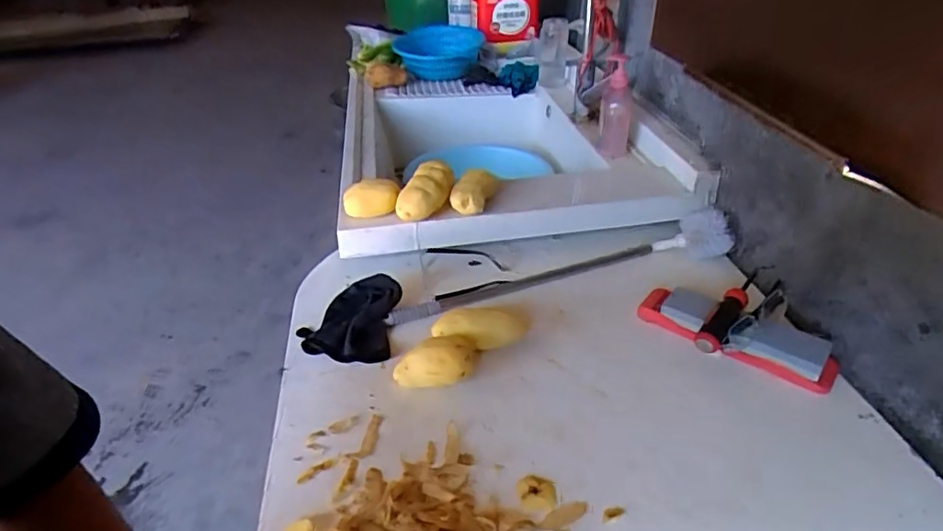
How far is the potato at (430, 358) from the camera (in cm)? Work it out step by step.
Edge pixels: (394, 367), (478, 357)
Actual span: about 10.5 cm
Span in the image = sqrt((478 - 394)^2 + (367 - 357)^2) = 85 px
Focal length: about 560 px
Depth = focal length * actual span / span in the image = 560 * 10.5 / 85 = 69.2 cm
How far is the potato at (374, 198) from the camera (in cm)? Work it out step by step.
Edge pixels: (341, 198), (397, 198)
Actual span: about 8.8 cm
Span in the image = 397 - 341 = 56 px
Depth = focal length * actual span / span in the image = 560 * 8.8 / 56 = 88.0 cm
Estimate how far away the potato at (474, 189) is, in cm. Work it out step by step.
Edge pixels: (487, 171), (458, 212)
Actual span: about 8.1 cm
Span in the image = sqrt((487 - 458)^2 + (212 - 171)^2) = 50 px
Depth = focal length * actual span / span in the image = 560 * 8.1 / 50 = 90.7 cm
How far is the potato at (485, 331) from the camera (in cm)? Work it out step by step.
Edge pixels: (430, 328), (527, 328)
Actual span: about 13.0 cm
Span in the image = 527 - 430 = 97 px
Depth = focal length * actual span / span in the image = 560 * 13.0 / 97 = 75.1 cm
